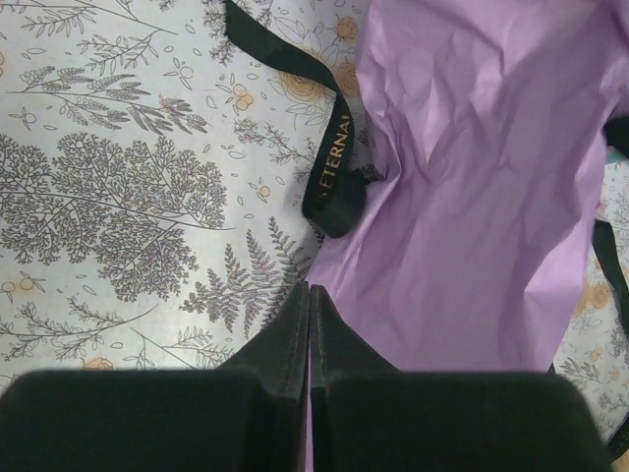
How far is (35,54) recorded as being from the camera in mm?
246

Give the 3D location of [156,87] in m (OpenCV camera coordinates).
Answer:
(-0.102, -0.096, 0.273)

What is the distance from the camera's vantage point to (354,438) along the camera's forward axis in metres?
0.03

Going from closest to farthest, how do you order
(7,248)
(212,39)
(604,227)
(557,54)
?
(557,54), (7,248), (212,39), (604,227)

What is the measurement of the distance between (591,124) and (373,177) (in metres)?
0.15

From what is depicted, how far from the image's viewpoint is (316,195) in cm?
29.5

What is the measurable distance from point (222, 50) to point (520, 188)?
21.1cm

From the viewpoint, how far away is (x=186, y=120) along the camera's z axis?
0.921 feet

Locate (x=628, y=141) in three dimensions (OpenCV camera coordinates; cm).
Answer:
(14.7, -4.4, 19.5)

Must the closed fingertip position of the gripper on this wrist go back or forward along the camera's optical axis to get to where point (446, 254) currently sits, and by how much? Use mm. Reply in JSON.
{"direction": "forward", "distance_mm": 97}

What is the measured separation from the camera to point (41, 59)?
0.25 meters

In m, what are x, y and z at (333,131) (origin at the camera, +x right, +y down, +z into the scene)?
(0.014, -0.078, 0.315)

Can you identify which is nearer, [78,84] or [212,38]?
[78,84]

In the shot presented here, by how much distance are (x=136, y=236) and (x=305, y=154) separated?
131 millimetres

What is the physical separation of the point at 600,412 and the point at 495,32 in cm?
45.0

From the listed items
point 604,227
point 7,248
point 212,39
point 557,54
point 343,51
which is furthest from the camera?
point 604,227

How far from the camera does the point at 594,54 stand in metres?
0.20

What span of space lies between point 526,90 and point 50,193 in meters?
0.28

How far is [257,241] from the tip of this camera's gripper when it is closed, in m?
0.16

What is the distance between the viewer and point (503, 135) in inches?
9.11

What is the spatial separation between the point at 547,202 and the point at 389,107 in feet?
0.38

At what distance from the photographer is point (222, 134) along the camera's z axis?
291mm

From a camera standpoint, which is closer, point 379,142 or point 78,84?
point 78,84

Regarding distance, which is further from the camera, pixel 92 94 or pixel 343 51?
pixel 343 51

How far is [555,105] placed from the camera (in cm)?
21.4

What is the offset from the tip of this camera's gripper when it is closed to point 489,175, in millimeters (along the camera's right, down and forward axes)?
(99, -54, 85)

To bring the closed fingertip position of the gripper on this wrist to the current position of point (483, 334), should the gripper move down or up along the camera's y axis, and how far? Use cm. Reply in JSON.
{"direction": "down", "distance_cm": 3.1}
